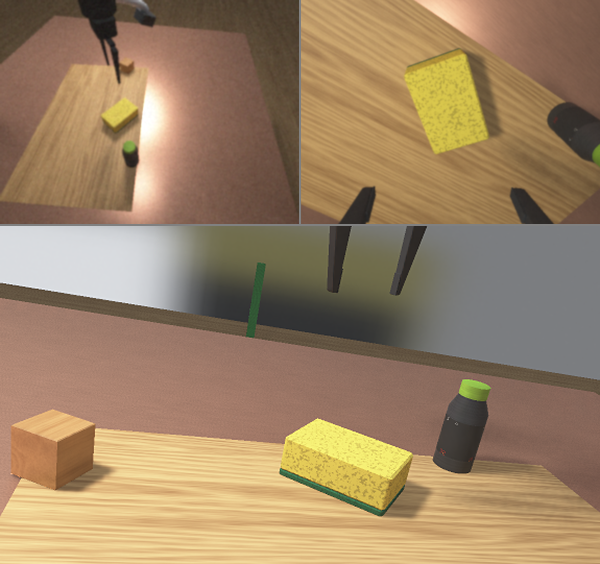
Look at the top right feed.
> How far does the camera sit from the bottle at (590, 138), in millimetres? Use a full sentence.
The bottle at (590, 138) is at a depth of 258 millimetres.
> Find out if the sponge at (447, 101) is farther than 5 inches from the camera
Yes
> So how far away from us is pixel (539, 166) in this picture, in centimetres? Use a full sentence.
In this image, the depth of pixel (539, 166) is roughly 36.0 centimetres.
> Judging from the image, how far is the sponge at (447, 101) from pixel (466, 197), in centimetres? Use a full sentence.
From the sponge at (447, 101) to pixel (466, 197) it is 18.1 centimetres.
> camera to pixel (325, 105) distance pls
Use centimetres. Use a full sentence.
Pixel (325, 105) lies at roughly 29.2 centimetres from the camera.
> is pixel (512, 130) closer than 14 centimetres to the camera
No
